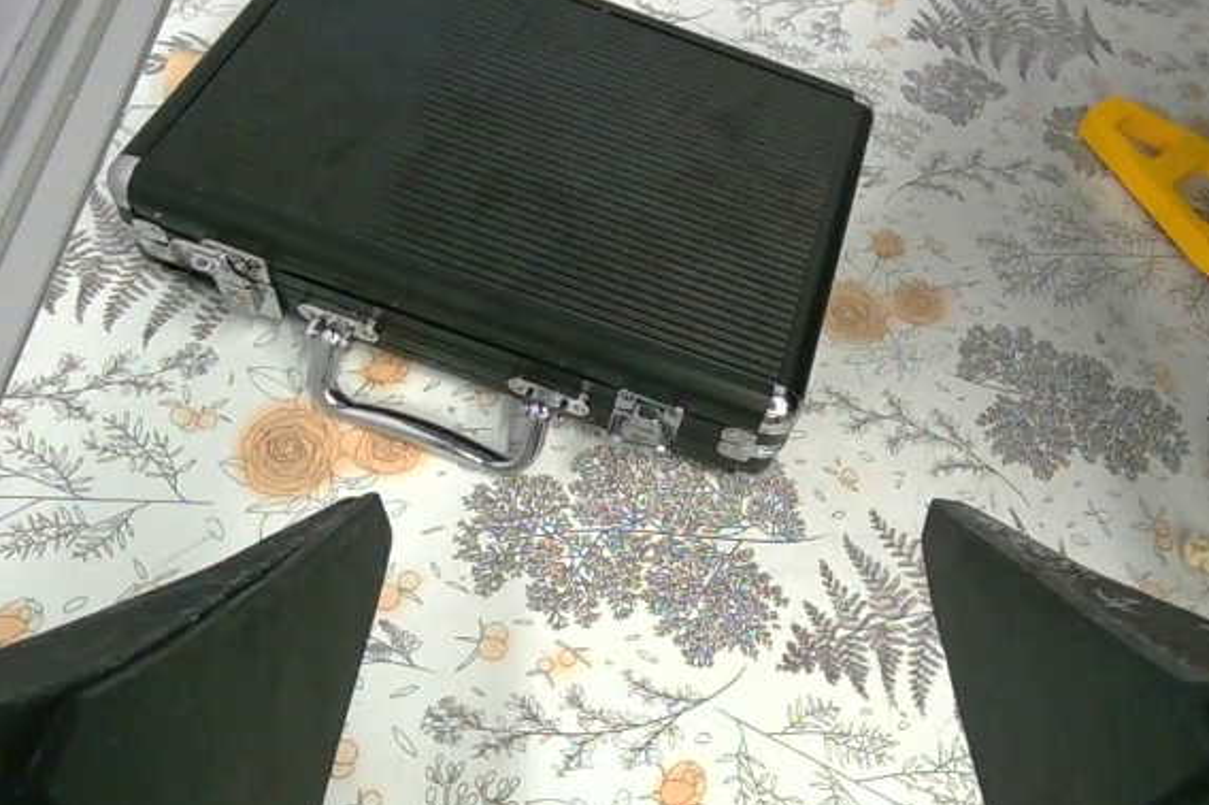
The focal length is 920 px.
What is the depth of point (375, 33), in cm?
42.1
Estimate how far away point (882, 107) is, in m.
0.56
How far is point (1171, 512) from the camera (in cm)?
45.8
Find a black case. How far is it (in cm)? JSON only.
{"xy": [505, 160], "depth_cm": 39.9}
